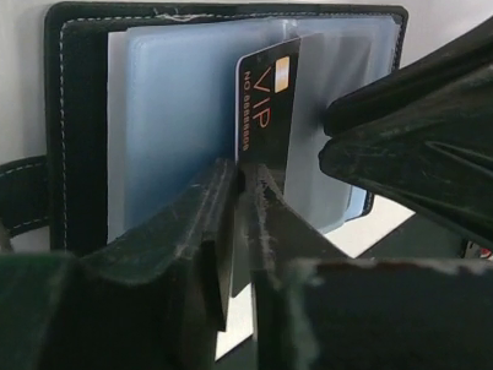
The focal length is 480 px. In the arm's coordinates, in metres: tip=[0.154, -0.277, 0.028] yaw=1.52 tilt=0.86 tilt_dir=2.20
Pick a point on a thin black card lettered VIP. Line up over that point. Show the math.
Thin black card lettered VIP: at (267, 99)
Going straight down, the gripper lands at: (239, 168)
Error right in the picture ≈ 0.016 m
Error up in the picture ≈ 0.018 m
Picture right, in the arm's axes = (cos(yaw), sin(yaw)) = (cos(1.52), sin(1.52)) = (0.051, 0.999)
Picture up, in the arm's axes = (-sin(yaw), cos(yaw)) = (-0.999, 0.051)
Move = error right × picture right + error up × picture up = 0.016 × (0.051, 0.999) + 0.018 × (-0.999, 0.051) = (-0.017, 0.017) m
Goal = tip + move = (0.154, -0.277) + (-0.017, 0.017) = (0.137, -0.260) m
Distance to move = √((-0.017)² + 0.017²) = 0.024 m
Lined up before the move (within 0.02 m)? 0.024 ≥ 0.02, so no
